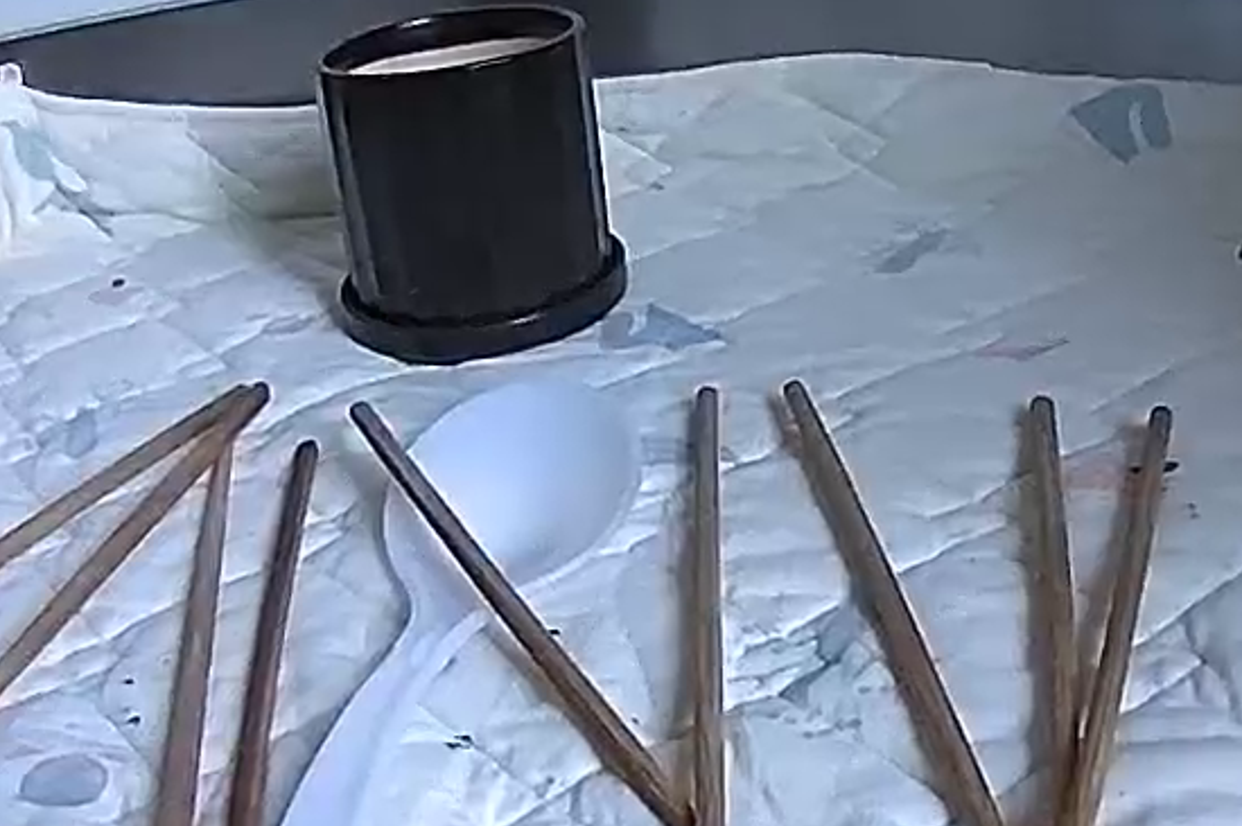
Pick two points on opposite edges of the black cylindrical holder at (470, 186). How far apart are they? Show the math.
Real size ≈ 10.1 cm
Edges: (336, 208), (601, 162)
Size in pixels = √((601 - 336)² + (208 - 162)²) = 269 px
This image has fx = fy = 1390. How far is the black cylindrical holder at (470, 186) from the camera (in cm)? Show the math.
Depth = focal length × real size / size in pixels = 1390 × 10.1 / 269 = 52.2 cm
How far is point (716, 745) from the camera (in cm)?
30.4
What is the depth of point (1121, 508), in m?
0.380
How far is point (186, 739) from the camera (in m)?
0.330
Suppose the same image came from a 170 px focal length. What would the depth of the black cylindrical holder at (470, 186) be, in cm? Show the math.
Depth = focal length × real size / size in pixels = 170 × 10.1 / 269 = 6.4 cm
